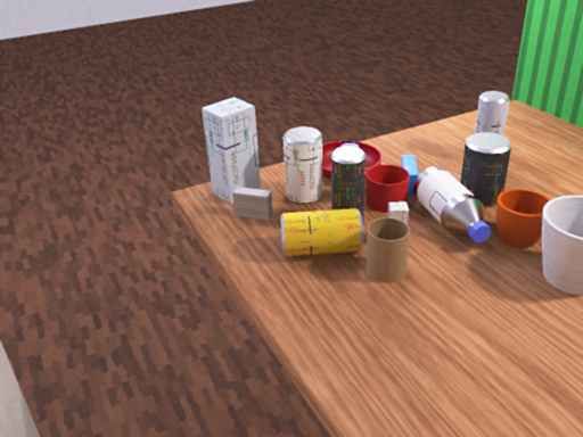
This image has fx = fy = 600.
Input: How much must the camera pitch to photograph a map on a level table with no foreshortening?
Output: ~58°.
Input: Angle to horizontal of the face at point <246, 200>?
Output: ~89°.
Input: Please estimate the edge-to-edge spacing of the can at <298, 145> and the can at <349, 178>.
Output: ~7 centimeters.
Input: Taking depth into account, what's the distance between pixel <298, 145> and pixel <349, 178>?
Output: ~12 centimeters.
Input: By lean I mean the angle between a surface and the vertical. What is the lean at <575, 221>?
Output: ~10°.
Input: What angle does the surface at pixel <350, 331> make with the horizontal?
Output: ~0°.
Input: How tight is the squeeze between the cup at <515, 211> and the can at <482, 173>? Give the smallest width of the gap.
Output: ~6 centimeters.
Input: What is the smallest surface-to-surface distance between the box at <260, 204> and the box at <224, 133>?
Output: ~3 centimeters.
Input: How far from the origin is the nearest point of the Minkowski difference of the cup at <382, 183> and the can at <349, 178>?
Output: ~4 centimeters.
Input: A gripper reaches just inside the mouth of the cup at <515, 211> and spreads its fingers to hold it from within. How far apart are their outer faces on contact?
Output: ~7 centimeters.
